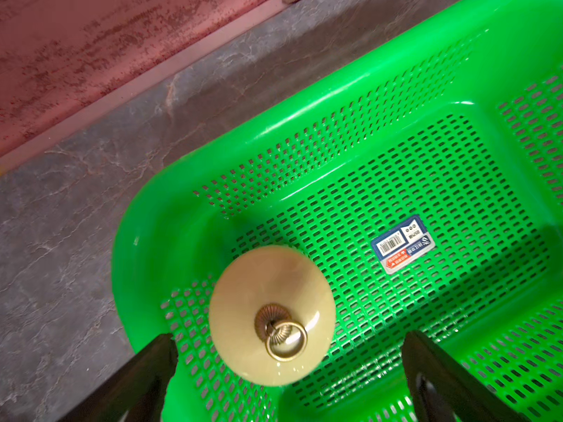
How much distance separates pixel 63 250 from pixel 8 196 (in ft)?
0.28

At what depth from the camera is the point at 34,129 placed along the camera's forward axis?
286 millimetres

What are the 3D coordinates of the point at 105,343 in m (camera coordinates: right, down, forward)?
(-0.176, 0.124, 0.245)

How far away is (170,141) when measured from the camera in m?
0.26

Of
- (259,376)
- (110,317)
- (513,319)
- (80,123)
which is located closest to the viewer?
(259,376)

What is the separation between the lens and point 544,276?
0.22 metres

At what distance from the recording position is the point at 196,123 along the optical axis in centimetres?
26.1

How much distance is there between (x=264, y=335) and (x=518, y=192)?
277 mm

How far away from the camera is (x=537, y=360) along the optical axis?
174 millimetres

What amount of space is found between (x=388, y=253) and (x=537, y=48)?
0.20 m

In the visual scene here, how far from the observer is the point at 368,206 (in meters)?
0.24

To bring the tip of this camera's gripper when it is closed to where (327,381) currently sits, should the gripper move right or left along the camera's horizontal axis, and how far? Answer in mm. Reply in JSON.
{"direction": "right", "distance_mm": 40}

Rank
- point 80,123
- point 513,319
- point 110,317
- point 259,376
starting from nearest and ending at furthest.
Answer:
point 259,376
point 513,319
point 110,317
point 80,123

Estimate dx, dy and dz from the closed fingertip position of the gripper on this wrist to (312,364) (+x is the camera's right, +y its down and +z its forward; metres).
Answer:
(0.016, 0.038, 0.049)

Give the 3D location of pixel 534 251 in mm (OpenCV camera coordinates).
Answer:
(247, 37, 222)

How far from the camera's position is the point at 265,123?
0.15 meters

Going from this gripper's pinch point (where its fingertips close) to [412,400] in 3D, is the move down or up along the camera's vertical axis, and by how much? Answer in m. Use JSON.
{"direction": "down", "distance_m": 0.018}

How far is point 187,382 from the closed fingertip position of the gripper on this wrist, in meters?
0.09

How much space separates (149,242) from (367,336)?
0.20 metres

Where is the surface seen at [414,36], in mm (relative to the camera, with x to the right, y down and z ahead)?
(87, -107, 151)

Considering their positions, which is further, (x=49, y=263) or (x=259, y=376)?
(x=49, y=263)

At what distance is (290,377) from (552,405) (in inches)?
6.81

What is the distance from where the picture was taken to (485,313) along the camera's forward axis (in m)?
0.22

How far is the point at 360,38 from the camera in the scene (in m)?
0.26

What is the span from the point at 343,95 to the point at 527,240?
0.767ft

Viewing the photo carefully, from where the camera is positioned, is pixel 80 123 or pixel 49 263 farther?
pixel 80 123

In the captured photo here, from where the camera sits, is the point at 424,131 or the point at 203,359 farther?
the point at 424,131
